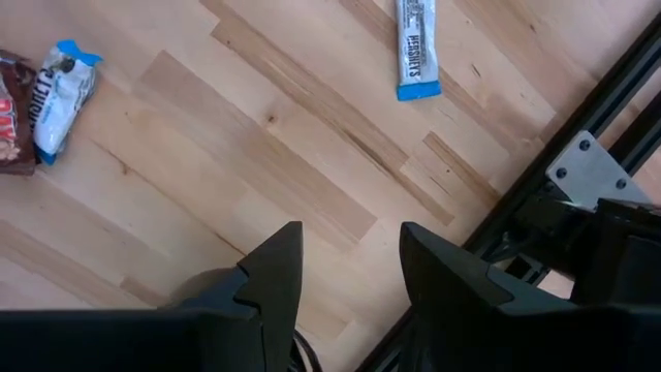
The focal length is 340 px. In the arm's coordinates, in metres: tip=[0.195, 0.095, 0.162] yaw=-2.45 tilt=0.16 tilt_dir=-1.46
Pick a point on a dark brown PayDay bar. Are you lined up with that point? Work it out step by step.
Dark brown PayDay bar: pixel (17, 163)
Where the gripper would land: (323, 157)
Gap right in the image ≈ -0.215 m
Gap up in the image ≈ 0.003 m
Image right, in the arm's axes = (cos(yaw), sin(yaw)) = (cos(-2.45), sin(-2.45)) = (-0.770, -0.638)
Image up, in the arm's axes = (-sin(yaw), cos(yaw)) = (0.638, -0.770)
Move = gap right × image right + gap up × image up = -0.215 × (-0.770, -0.638) + 0.003 × (0.638, -0.770) = (0.167, 0.135) m
New position = tip + move = (0.195, 0.095) + (0.167, 0.135) = (0.362, 0.230) m
Distance to move = √(0.167² + 0.135²) = 0.215 m
Lined up (within 0.02 m)? 0.215 ≥ 0.02, so no
